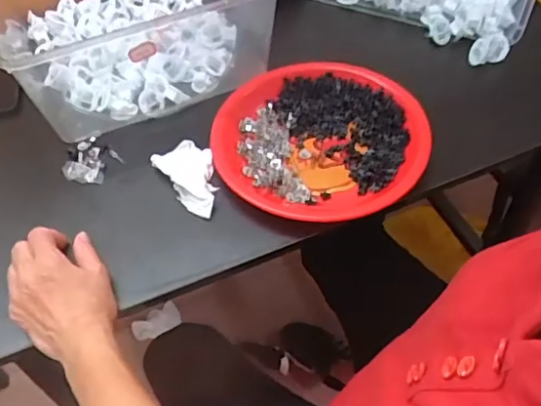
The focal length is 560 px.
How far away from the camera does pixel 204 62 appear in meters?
0.714

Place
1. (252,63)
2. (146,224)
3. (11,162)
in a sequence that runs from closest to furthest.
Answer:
1. (146,224)
2. (11,162)
3. (252,63)

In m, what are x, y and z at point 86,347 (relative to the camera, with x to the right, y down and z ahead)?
(-0.148, 0.116, 0.453)

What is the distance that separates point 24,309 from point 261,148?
0.289m

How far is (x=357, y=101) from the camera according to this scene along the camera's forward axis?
657mm

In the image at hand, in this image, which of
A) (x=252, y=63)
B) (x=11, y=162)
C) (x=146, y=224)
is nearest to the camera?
(x=146, y=224)

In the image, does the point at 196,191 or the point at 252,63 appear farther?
the point at 252,63

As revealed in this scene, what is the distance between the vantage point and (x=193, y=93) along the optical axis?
2.263 feet

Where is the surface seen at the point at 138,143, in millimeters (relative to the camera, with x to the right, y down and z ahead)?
(-150, -67, 643)

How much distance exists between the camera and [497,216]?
0.937 meters

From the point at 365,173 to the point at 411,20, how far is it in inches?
11.46

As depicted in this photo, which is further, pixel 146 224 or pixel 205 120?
pixel 205 120

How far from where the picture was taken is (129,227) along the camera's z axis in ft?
1.881

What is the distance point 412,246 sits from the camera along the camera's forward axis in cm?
143.6

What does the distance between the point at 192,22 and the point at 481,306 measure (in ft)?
1.790

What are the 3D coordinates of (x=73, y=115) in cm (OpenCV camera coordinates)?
(-23.3, -10.3, 66.6)

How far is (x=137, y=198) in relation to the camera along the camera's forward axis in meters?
0.596

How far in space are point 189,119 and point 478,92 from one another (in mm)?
343

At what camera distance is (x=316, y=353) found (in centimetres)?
128.0

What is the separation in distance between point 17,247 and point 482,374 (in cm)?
42.0

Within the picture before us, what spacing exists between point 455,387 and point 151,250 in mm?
340

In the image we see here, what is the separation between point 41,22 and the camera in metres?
0.749

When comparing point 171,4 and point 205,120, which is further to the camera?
point 171,4
